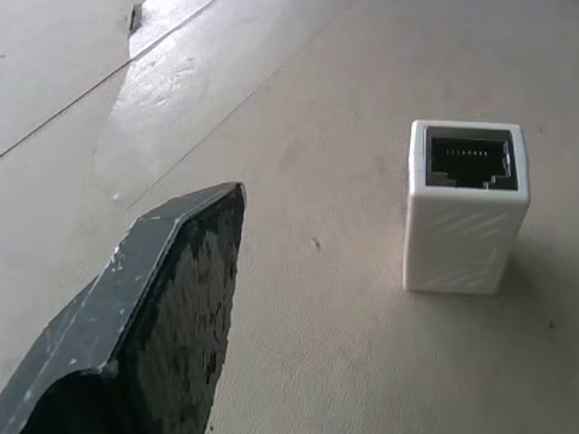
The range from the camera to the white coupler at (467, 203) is 99 mm.
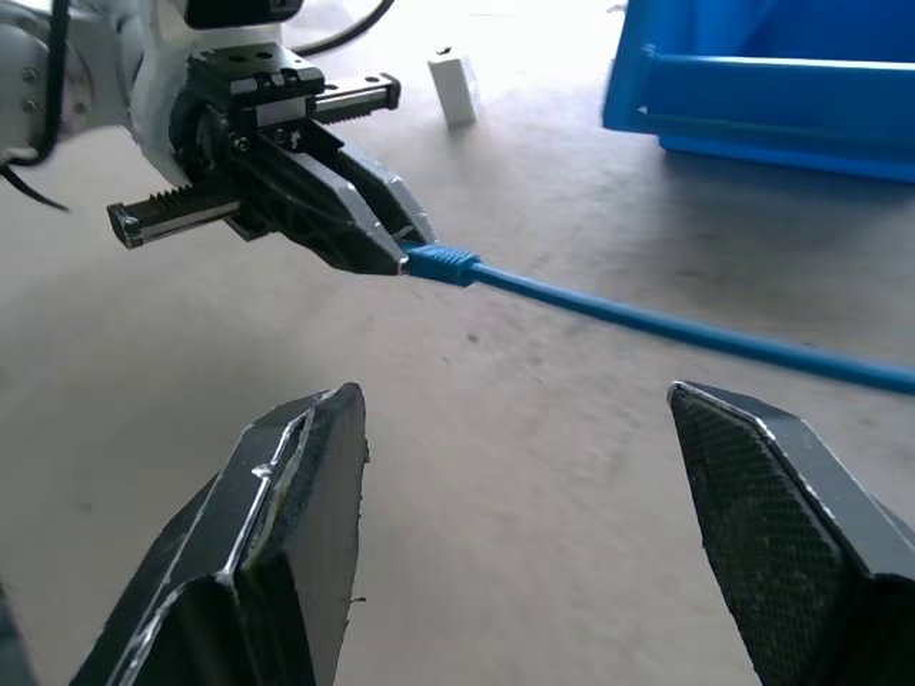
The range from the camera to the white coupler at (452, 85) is 295 mm.
